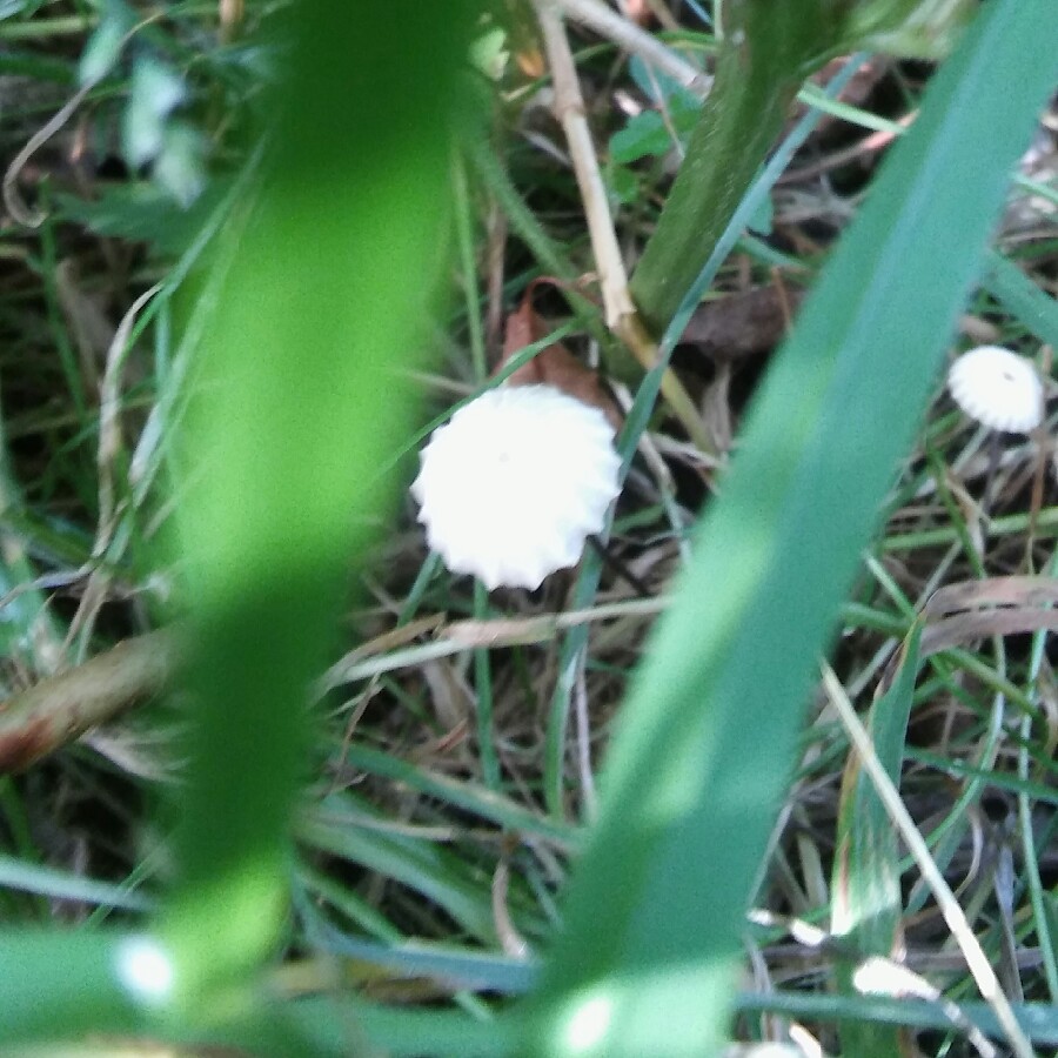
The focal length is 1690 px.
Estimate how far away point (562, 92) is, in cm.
11.6
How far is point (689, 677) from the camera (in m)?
0.063
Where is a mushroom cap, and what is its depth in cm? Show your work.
Pixel: (517, 484)
Edge pixels: (442, 555), (597, 409)
Apparent size = sqrt((597 - 442)**2 + (555 - 409)**2) = 213 px
Physical size ~ 1.2 cm
Distance from the camera = focal length * physical size / apparent size = 1690 * 1.2 / 213 = 9.5 cm
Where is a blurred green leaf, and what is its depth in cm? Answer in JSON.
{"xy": [149, 108], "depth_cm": 11.6}
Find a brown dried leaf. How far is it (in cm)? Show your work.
Pixel: (553, 362)
Edge pixels: (507, 320), (620, 424)
Apparent size = sqrt((620 - 507)**2 + (424 - 320)**2) = 154 px
Physical size ~ 1.1 cm
Distance from the camera = focal length * physical size / apparent size = 1690 * 1.1 / 154 = 12.1 cm
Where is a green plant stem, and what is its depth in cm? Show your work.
Pixel: (712, 179)
Edge pixels: (647, 325), (764, 61)
Apparent size = sqrt((764 - 647)**2 + (325 - 61)**2) = 289 px
Physical size ~ 1.6 cm
Distance from the camera = focal length * physical size / apparent size = 1690 * 1.6 / 289 = 9.4 cm
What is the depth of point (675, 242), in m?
0.103
